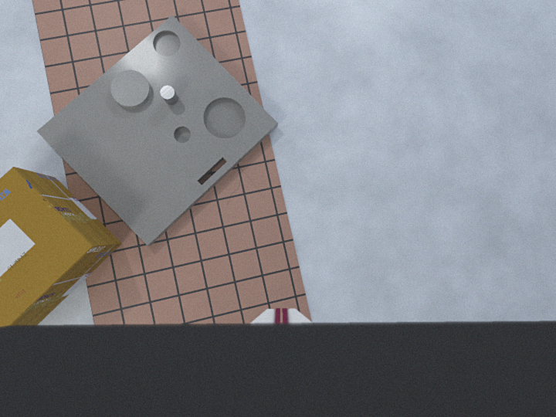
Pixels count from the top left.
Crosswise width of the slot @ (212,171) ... 7 millimeters
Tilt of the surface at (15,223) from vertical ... 90°
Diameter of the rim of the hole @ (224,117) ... 44 millimeters
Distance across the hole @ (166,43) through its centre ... 29 millimeters
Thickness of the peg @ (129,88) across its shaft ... 38 millimeters
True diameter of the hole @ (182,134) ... 18 millimeters
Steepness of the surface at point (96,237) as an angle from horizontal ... 90°
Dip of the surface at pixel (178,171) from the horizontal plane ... 0°
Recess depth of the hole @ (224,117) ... 5 millimeters
